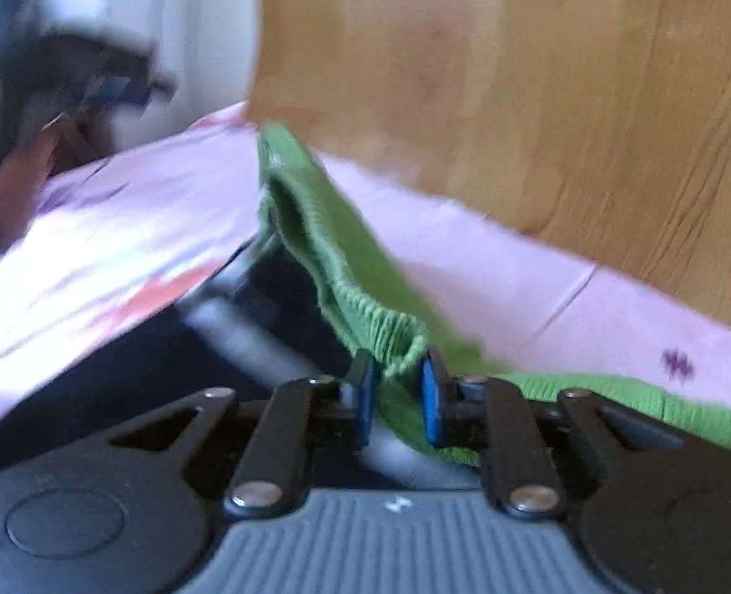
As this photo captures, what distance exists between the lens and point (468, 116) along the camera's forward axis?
455 mm

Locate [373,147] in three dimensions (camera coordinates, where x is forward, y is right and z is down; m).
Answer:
(0.555, 0.009, -0.182)

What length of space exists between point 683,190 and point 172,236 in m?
0.494

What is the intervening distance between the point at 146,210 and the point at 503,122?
0.400m

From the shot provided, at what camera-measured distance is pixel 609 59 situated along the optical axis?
33.7 cm

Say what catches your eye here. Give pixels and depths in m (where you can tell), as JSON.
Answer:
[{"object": "green ribbed hem", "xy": [343, 260]}, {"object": "pink sheet", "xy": [594, 323], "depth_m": 0.353}]

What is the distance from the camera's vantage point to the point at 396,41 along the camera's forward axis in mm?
456

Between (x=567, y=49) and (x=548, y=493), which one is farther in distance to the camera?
(x=567, y=49)

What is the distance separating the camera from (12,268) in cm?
39.5

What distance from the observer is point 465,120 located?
1.509ft

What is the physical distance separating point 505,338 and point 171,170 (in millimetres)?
460

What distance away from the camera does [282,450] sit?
7.1cm

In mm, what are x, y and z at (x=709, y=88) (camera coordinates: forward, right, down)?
(285, 286, -167)

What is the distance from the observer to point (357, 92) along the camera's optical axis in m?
0.528

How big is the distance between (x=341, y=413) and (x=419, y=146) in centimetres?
46.9

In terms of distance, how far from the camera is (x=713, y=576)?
35 mm

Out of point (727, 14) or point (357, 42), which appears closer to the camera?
point (727, 14)
